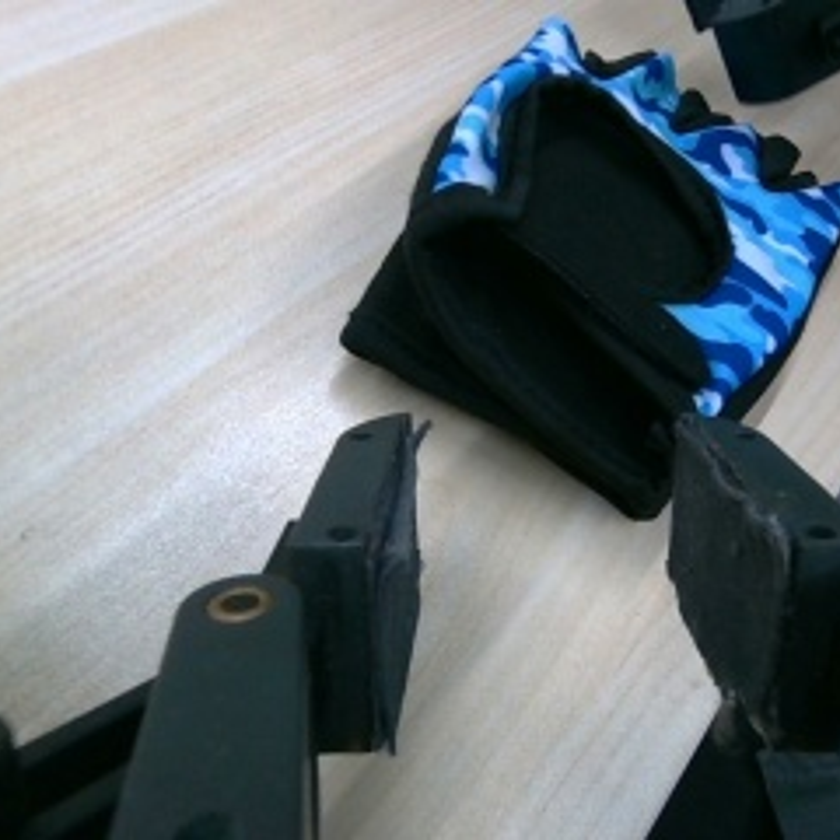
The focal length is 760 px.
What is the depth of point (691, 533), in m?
0.092
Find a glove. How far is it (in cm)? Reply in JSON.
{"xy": [586, 302], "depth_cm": 13.4}
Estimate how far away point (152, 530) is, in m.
0.124
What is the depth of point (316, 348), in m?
0.150
